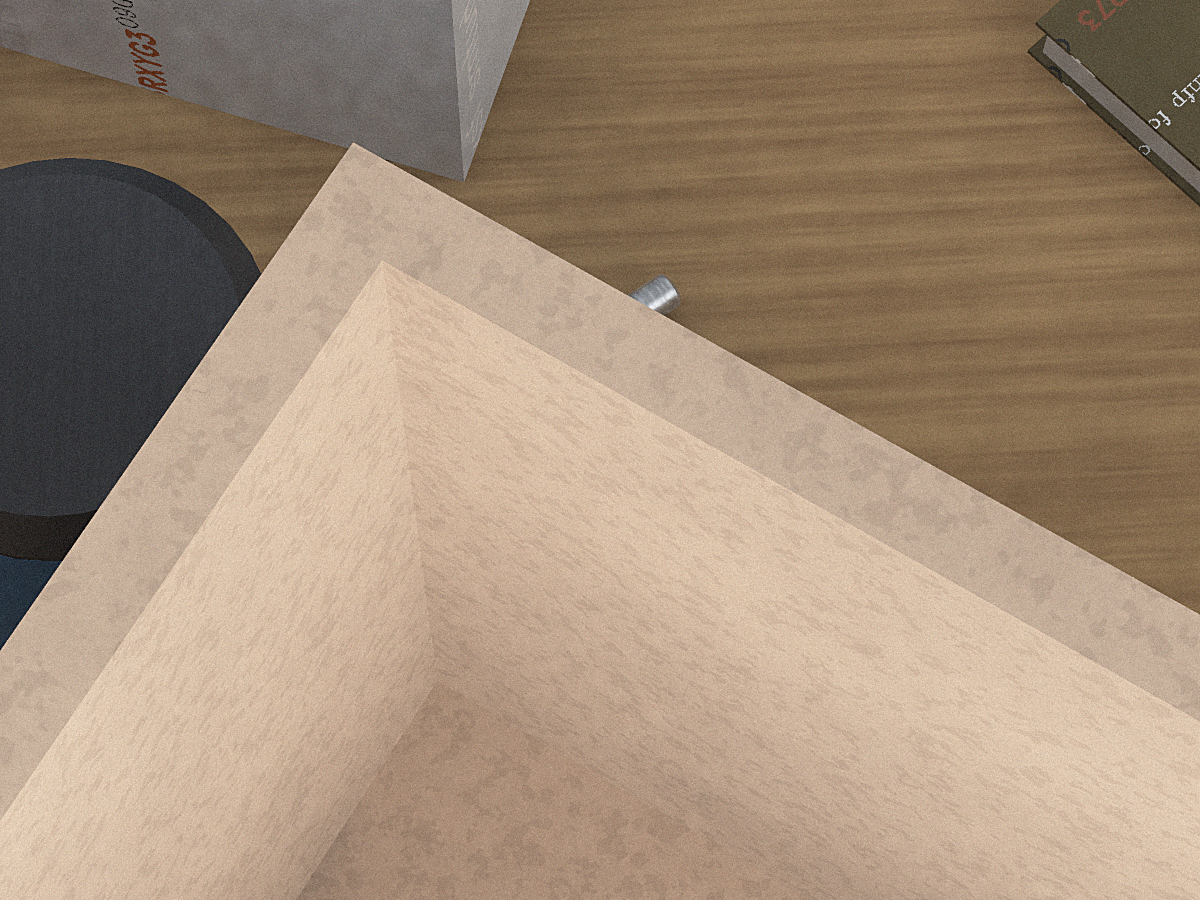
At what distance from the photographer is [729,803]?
1.608 feet

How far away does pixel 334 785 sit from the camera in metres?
0.494

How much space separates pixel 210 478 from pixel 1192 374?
0.235m

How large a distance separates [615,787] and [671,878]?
0.017 m

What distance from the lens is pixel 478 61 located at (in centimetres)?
53.6

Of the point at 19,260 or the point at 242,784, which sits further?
the point at 242,784

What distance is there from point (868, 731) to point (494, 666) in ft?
0.301

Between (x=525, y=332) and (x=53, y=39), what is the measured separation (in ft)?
0.705

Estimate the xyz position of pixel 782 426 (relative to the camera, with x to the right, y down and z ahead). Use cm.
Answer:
(2.0, -0.3, 36.2)

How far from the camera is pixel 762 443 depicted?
0.361 metres

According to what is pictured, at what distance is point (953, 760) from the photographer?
1.348 ft

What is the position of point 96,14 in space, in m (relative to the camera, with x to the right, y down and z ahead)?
(-0.082, -0.071, 0.541)

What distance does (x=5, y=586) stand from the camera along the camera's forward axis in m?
0.412

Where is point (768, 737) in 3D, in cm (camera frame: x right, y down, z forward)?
(2.3, 3.9, 44.8)

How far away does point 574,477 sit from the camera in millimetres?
397

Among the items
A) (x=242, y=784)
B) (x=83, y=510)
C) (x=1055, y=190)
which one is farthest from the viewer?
(x=1055, y=190)

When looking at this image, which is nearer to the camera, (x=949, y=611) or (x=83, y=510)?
(x=949, y=611)

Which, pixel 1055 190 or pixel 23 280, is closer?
pixel 23 280

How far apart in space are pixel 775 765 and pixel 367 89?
0.465ft

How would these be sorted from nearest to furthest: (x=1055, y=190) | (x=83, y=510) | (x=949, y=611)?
(x=949, y=611) → (x=83, y=510) → (x=1055, y=190)

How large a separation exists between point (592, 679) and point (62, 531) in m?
0.101

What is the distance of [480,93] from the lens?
547 mm

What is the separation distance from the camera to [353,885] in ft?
1.686
